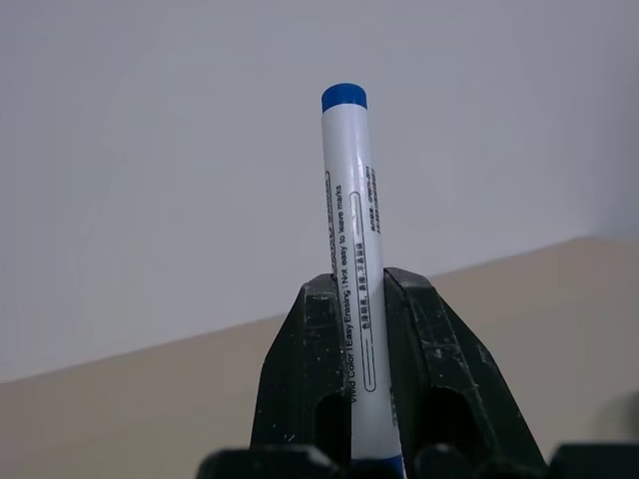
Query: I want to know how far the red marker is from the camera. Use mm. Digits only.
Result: Red marker not visible
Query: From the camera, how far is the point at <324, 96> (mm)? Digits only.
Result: 103
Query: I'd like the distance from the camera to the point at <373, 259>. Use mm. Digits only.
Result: 90
